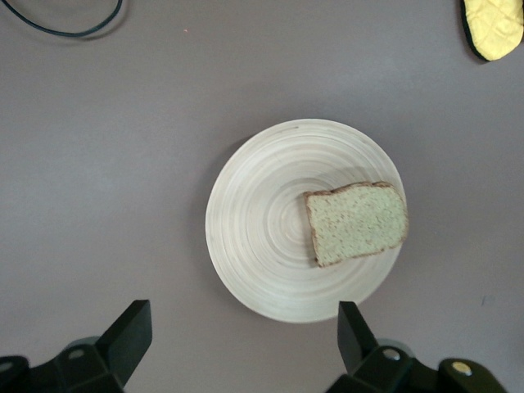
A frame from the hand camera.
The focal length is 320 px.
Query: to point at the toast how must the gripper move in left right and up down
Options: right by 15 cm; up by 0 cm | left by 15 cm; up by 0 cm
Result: right by 15 cm; up by 0 cm
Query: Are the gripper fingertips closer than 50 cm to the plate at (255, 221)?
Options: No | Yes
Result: Yes
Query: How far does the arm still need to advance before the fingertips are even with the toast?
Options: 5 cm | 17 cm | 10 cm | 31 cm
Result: 31 cm
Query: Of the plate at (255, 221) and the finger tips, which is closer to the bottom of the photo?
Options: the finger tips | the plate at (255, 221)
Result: the finger tips
